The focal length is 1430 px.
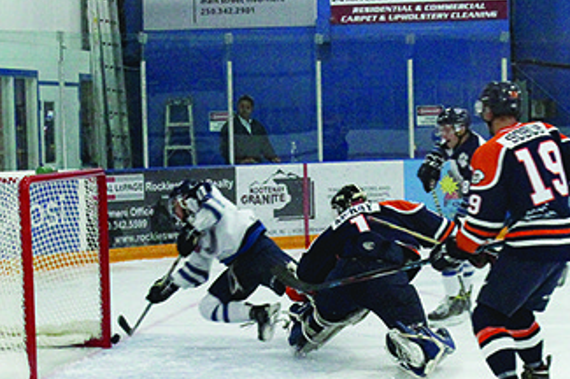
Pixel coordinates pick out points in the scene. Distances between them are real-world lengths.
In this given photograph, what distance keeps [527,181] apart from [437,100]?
8.99 meters

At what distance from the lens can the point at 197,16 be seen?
1633 centimetres

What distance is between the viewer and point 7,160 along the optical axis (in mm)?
12925

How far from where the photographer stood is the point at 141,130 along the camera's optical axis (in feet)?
46.1

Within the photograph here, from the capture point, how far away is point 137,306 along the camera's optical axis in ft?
31.4

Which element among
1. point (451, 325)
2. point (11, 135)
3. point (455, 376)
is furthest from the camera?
point (11, 135)

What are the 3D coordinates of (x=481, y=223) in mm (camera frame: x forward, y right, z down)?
(5441, 753, 131)

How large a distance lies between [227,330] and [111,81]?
6.72 m

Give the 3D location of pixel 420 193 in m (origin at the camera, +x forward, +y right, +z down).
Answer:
(13.82, 1.31, 0.04)

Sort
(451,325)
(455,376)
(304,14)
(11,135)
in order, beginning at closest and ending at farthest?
(455,376) → (451,325) → (11,135) → (304,14)

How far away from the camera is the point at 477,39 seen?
15317mm

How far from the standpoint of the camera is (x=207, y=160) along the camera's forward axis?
14.0 meters

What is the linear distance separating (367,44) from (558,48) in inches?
94.5

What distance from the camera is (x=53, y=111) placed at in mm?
13123

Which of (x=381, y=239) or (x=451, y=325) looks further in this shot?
(x=451, y=325)

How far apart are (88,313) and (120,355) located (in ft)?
2.69

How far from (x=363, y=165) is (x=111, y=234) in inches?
103

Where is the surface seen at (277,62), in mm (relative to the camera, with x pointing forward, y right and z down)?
(14379, -69, -1273)

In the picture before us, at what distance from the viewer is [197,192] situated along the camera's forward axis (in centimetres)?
735

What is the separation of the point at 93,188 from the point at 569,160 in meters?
4.53

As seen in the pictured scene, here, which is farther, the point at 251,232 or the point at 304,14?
the point at 304,14

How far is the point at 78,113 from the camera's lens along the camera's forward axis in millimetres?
13430

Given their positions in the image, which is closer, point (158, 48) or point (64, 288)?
point (64, 288)
